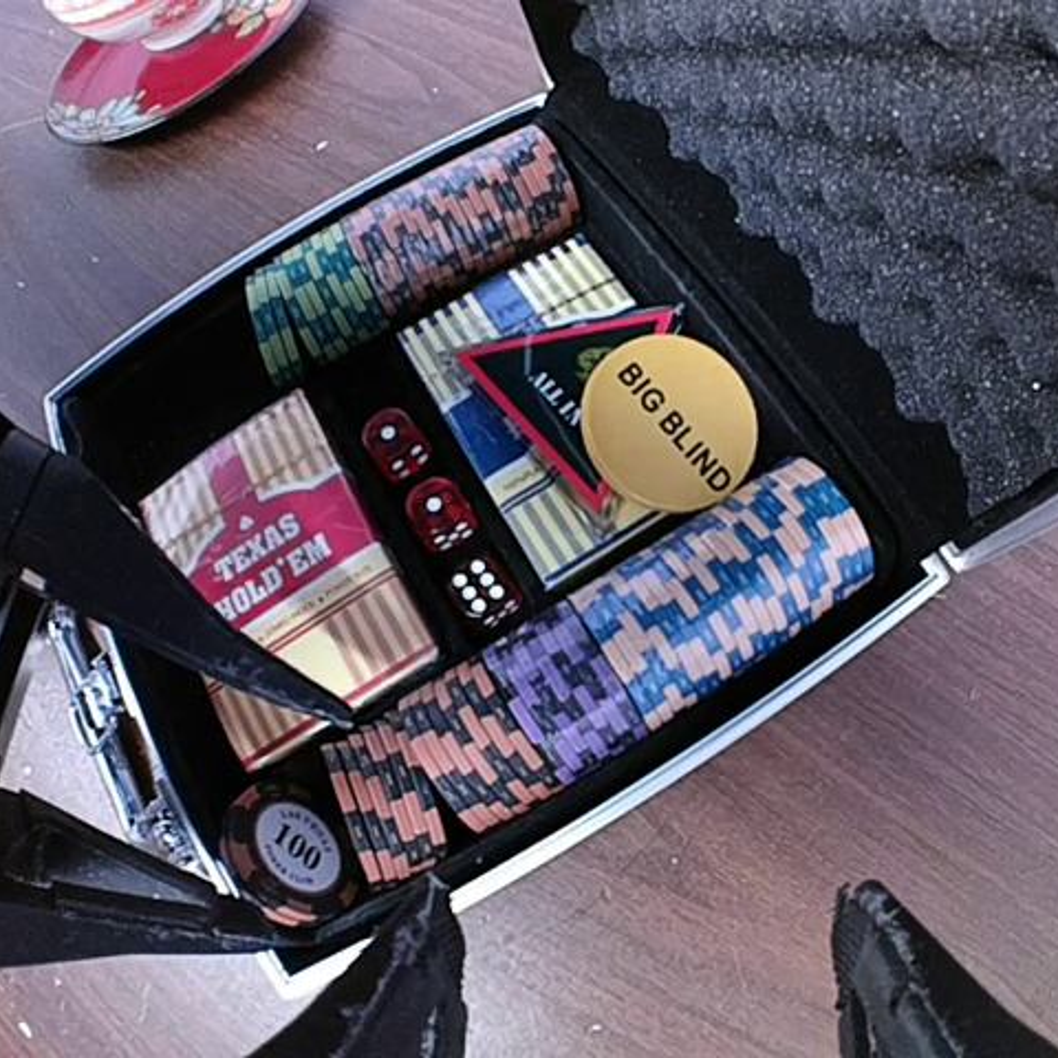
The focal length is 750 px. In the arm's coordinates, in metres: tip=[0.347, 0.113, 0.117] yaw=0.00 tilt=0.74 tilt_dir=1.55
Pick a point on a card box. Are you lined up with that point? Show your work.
Card box: at (287, 563)
Where the gripper would land if lowered vertically: (643, 848)
Error right in the picture: about -0.095 m
Error up in the picture: about 0.074 m
Picture right, in the arm's axes = (cos(yaw), sin(yaw)) = (cos(0.00), sin(0.00)) = (1.000, 0.000)
Picture up, in the arm's axes = (-sin(yaw), cos(yaw)) = (0.000, 1.000)
Move = error right * picture right + error up * picture up = -0.095 * (1.000, 0.000) + 0.074 * (0.000, 1.000) = (-0.095, 0.074) m
Goal = tip + move = (0.347, 0.113) + (-0.095, 0.074) = (0.252, 0.187) m
Length of the move = sqrt((-0.095)^2 + 0.074^2) = 0.120 m
Lined up (within 0.02 m)? 0.120 >= 0.02, so no
